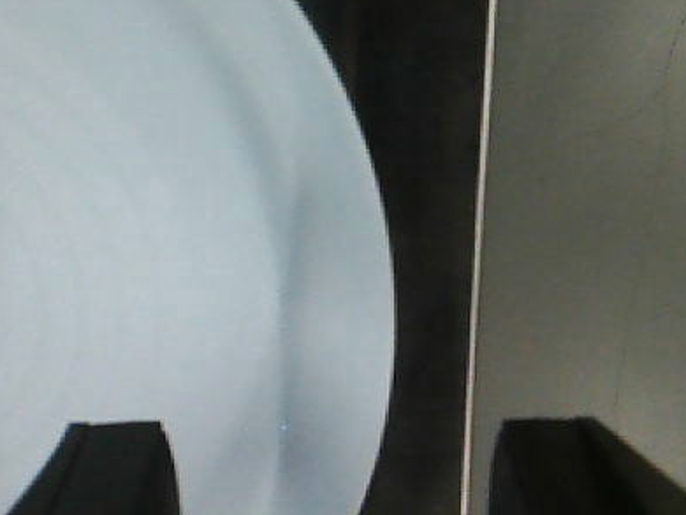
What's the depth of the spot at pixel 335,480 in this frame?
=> 16.2 cm
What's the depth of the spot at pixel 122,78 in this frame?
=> 15.8 cm
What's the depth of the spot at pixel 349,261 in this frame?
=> 15.6 cm
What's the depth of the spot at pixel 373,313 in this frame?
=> 15.7 cm
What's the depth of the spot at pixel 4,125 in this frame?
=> 15.9 cm
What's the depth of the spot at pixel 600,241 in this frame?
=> 99.4 cm
